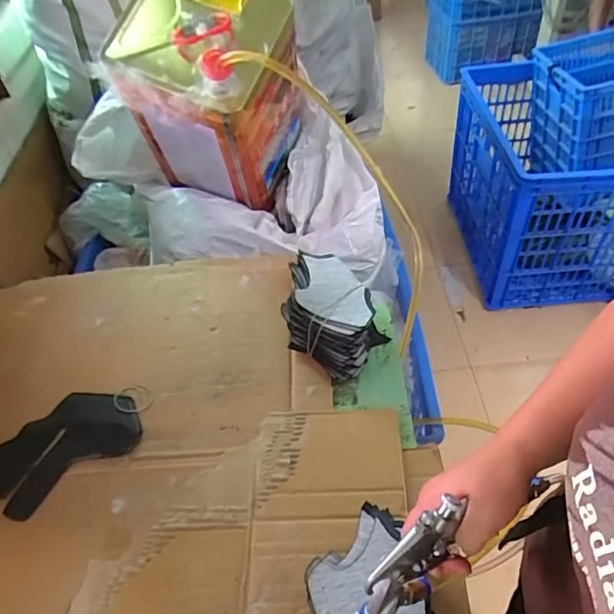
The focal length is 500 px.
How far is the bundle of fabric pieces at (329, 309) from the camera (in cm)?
69.2
